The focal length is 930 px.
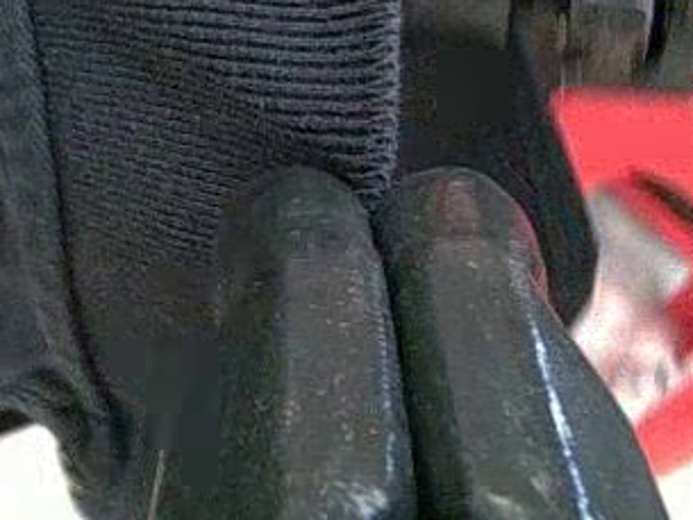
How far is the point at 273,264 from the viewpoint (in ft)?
0.24

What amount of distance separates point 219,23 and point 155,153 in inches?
0.74

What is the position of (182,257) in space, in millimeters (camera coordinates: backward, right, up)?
(-112, -20, 0)

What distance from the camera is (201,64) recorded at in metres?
0.10

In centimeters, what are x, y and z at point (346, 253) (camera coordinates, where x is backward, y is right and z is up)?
(-7.3, 0.0, 0.1)

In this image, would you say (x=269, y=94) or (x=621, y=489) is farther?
(x=269, y=94)

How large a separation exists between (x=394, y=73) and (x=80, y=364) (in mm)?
64

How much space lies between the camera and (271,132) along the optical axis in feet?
0.33

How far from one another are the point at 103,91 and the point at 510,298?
0.07 m

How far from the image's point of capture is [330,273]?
0.07m

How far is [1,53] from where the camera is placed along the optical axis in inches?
4.62

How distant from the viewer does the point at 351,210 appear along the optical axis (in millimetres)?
83

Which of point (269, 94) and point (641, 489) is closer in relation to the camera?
point (641, 489)

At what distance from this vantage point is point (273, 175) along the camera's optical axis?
0.09 m

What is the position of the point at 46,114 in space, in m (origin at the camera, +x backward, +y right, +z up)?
(-0.118, -0.039, 0.019)

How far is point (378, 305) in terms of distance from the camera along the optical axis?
6.8 centimetres

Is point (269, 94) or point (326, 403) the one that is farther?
point (269, 94)

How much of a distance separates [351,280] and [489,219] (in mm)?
16

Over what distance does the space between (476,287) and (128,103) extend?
0.194 ft

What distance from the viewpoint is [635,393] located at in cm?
104.6
